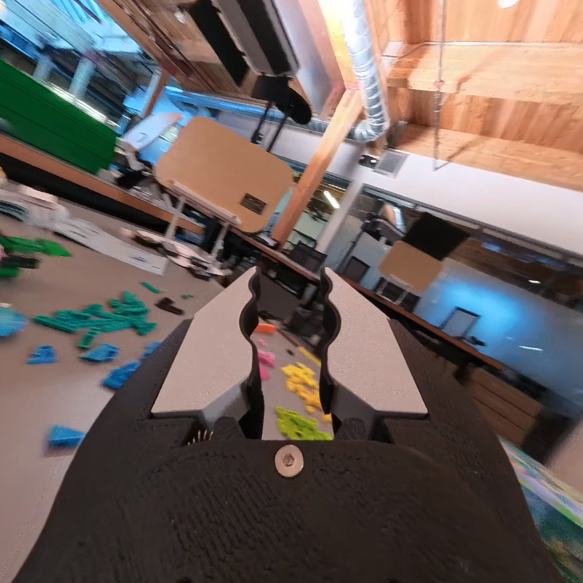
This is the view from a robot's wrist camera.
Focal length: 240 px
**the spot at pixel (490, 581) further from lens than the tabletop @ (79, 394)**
no

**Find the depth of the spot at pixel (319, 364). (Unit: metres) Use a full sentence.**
The camera is separated from the spot at pixel (319, 364) by 0.484m.

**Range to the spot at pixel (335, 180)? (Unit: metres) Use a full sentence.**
The spot at pixel (335, 180) lies at roughly 4.431m from the camera.

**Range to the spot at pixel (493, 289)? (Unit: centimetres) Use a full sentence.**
The spot at pixel (493, 289) lies at roughly 319.3cm from the camera.

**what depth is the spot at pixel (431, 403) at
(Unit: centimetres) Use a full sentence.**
The spot at pixel (431, 403) is at a depth of 6.5cm.

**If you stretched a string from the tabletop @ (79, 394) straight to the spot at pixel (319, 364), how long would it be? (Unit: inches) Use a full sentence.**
From the tabletop @ (79, 394) to the spot at pixel (319, 364) it is 14.9in.

